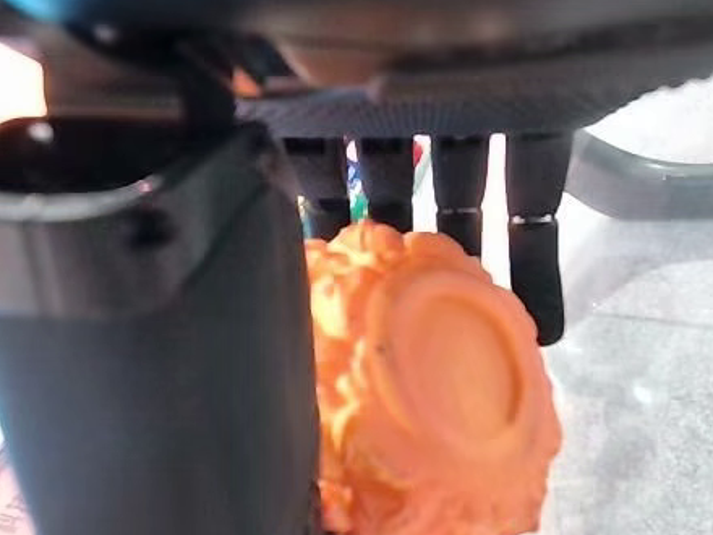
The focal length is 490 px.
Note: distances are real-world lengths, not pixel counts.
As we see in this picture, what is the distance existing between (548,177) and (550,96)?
0.196 ft

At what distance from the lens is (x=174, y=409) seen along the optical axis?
0.150 feet

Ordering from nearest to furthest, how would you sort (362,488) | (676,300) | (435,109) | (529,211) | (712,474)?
(435,109) < (362,488) < (529,211) < (712,474) < (676,300)

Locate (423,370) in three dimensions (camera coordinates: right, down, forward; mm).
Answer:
(13, 21, 97)

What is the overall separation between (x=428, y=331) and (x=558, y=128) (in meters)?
0.047

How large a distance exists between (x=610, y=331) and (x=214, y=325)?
683mm

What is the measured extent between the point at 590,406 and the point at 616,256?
0.222 metres

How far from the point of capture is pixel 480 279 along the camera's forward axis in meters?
0.113

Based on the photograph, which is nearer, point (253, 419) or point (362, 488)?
point (253, 419)

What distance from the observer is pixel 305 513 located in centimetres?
7.0

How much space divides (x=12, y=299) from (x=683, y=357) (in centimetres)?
63.0

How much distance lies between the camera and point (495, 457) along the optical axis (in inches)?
3.76

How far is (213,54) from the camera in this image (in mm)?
52

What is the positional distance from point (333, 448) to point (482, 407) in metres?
0.032

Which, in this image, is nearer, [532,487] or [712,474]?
[532,487]

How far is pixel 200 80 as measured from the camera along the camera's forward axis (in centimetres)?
5.0

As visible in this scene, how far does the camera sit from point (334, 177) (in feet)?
0.421

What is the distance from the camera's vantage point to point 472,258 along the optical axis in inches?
4.63

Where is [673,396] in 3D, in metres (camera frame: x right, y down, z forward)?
(0.350, 0.143, 0.510)

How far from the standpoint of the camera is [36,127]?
0.154 ft

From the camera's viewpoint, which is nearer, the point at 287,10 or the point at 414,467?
the point at 287,10

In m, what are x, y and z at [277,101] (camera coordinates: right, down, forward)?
(-0.010, -0.022, 0.068)

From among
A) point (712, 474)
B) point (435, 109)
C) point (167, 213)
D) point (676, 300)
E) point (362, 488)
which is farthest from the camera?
point (676, 300)
